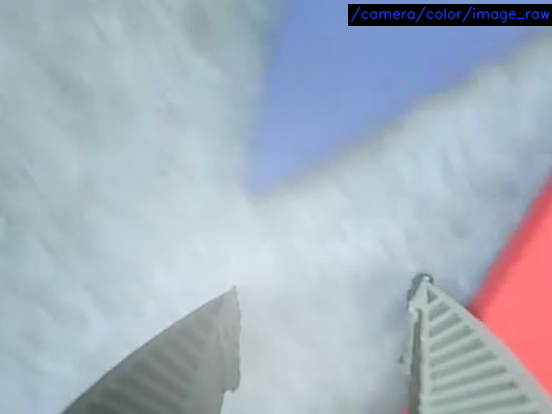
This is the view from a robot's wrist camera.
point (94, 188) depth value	11.3cm
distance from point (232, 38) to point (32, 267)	5.9cm
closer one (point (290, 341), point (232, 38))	point (232, 38)
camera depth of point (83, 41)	10.4cm
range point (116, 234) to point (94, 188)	1.0cm
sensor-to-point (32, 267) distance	12.0cm
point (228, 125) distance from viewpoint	10.8cm
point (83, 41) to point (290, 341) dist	6.8cm
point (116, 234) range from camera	11.6cm
